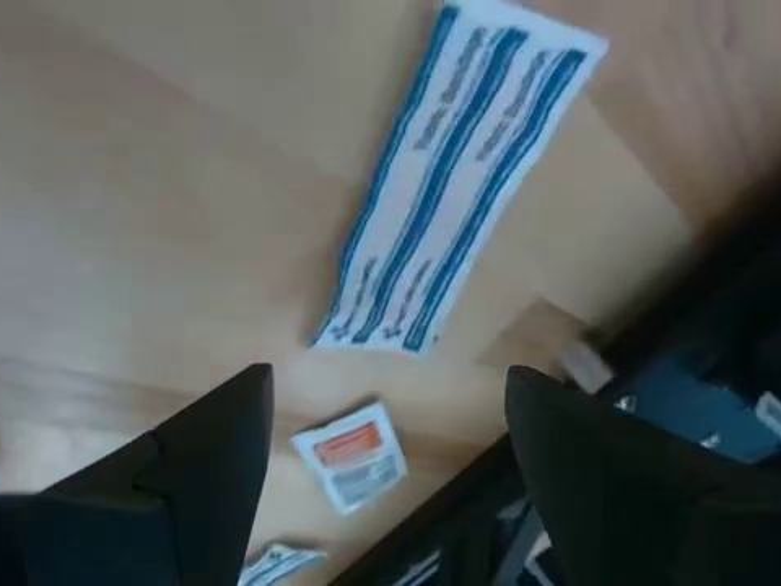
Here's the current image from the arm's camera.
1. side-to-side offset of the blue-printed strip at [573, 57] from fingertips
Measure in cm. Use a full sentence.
The left/right displacement of the blue-printed strip at [573, 57] relative to the tool tip is 3.4 centimeters right.
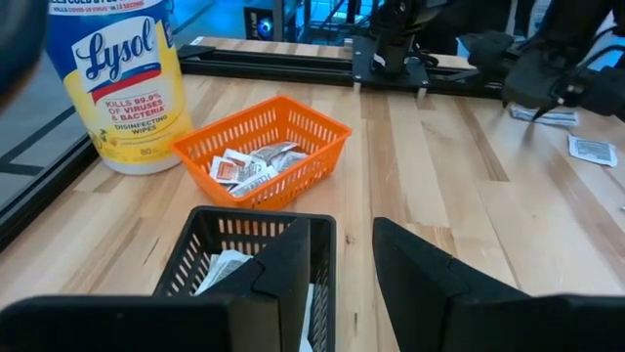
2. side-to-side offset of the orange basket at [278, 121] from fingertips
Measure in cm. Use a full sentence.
The left/right displacement of the orange basket at [278, 121] relative to the tool tip is 5.7 centimeters left.
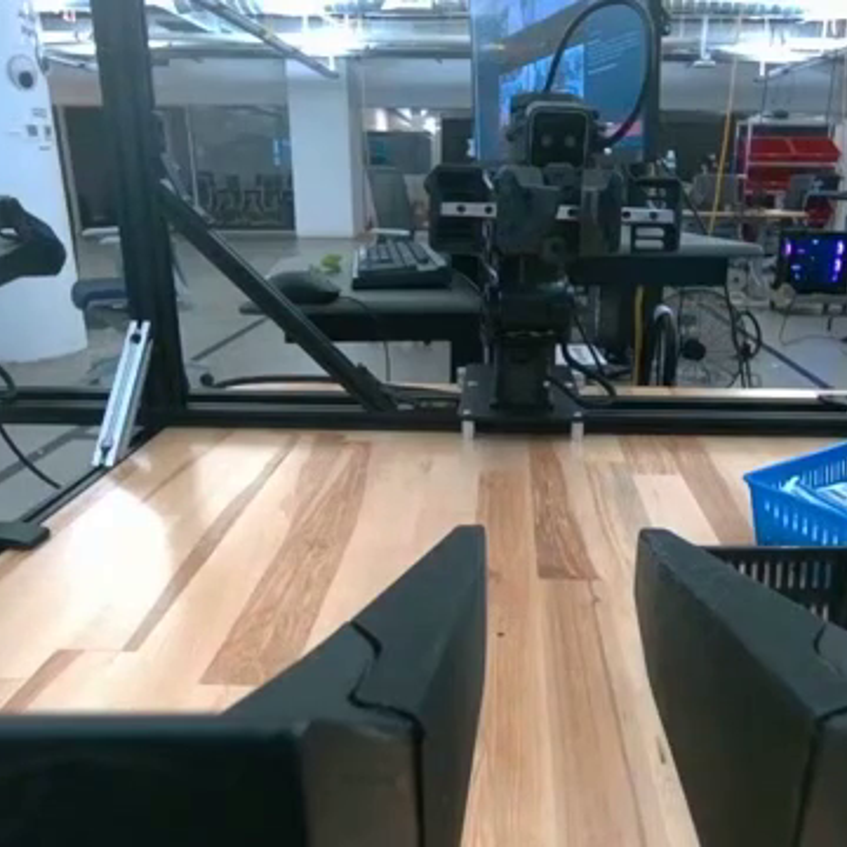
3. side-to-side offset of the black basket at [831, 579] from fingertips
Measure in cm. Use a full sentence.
The left/right displacement of the black basket at [831, 579] relative to the tool tip is 17.5 centimeters right.
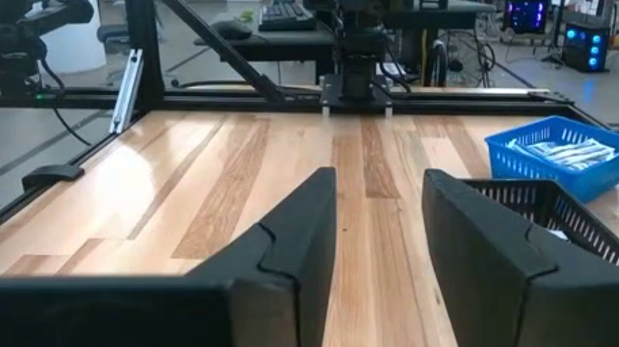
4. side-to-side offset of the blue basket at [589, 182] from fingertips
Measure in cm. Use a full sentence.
The left/right displacement of the blue basket at [589, 182] relative to the tool tip is 24.4 centimeters right.
